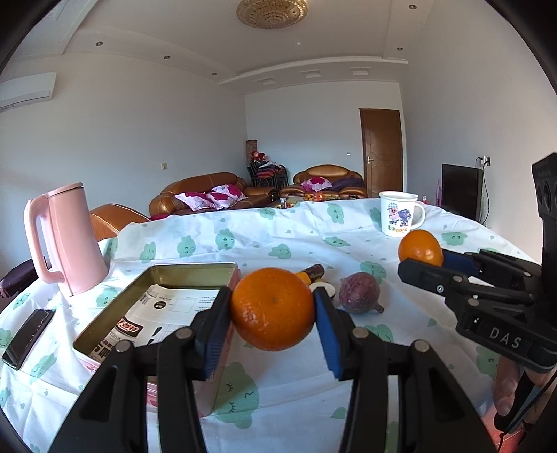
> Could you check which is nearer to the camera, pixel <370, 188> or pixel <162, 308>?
Pixel <162, 308>
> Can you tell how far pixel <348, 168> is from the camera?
13.5 feet
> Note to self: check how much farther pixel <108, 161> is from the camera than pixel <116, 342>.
5.4 feet
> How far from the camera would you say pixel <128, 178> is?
7.1 feet
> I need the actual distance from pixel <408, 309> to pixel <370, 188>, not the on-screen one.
14.7 feet
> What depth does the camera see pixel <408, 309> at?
0.7 feet
